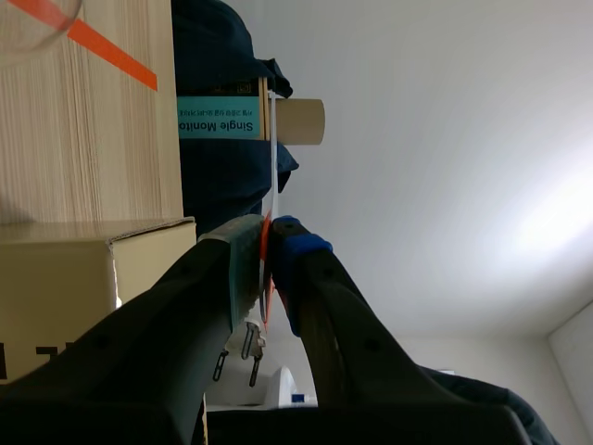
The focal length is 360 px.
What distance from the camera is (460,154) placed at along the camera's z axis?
48.07 inches

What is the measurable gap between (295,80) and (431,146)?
1.656 ft

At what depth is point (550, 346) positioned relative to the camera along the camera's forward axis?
242.4 centimetres

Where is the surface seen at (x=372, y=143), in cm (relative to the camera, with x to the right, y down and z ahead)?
(22.8, -25.2, 119.0)

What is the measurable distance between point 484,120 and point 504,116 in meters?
0.060

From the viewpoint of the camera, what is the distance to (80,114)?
0.289 metres

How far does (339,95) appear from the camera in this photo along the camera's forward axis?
3.458 ft

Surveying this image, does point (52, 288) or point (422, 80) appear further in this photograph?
point (422, 80)

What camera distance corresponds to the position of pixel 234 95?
56.3 cm

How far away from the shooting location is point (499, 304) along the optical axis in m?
2.091

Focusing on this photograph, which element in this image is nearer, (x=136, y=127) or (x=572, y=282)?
(x=136, y=127)

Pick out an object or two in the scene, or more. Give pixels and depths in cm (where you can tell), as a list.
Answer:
- paddle (273, 158)
- box (84, 269): 13.5 cm

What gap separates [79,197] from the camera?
0.938 ft

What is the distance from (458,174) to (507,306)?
1.236 meters

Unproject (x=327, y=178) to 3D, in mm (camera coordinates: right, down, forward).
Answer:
(91, -152, 1324)

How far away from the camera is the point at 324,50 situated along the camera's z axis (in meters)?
0.954

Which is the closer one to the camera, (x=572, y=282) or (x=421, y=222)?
(x=421, y=222)

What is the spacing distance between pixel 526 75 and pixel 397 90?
0.360 metres
